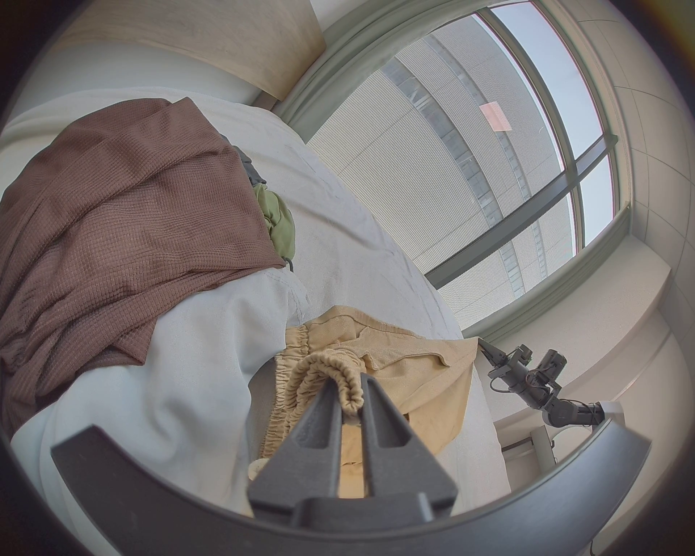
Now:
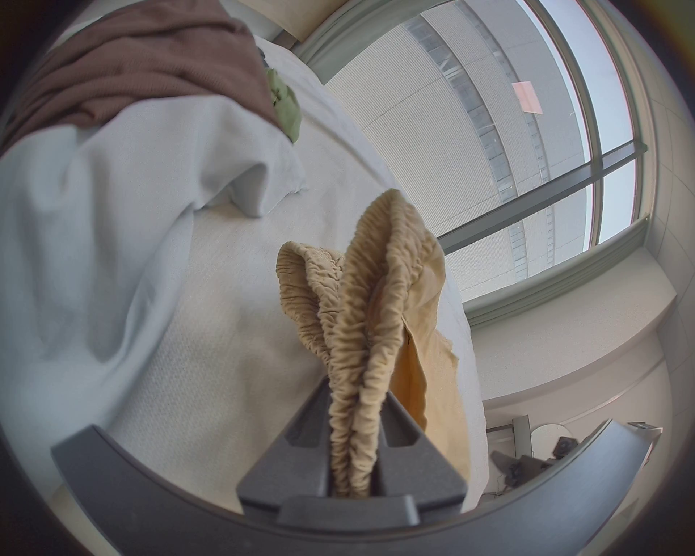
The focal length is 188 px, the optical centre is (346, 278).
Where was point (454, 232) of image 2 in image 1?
[447, 263]
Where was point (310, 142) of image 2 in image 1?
[303, 237]
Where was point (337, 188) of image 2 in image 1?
[334, 284]
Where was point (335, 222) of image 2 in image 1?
hidden
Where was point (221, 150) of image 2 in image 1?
[251, 347]
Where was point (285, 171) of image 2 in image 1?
[294, 317]
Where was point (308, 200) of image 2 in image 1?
[312, 316]
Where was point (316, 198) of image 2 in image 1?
[318, 308]
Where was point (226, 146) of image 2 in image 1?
[254, 342]
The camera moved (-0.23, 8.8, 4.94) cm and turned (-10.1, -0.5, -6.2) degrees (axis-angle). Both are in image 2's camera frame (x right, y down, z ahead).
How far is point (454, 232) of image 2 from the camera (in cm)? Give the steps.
Match in image 1: (447, 263)
Lens distortion: too large to triangulate
Depth by eye ≈ 130.9 cm
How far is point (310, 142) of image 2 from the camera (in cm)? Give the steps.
Match in image 1: (303, 237)
Lens distortion: too large to triangulate
Depth by eye ≈ 26.1 cm
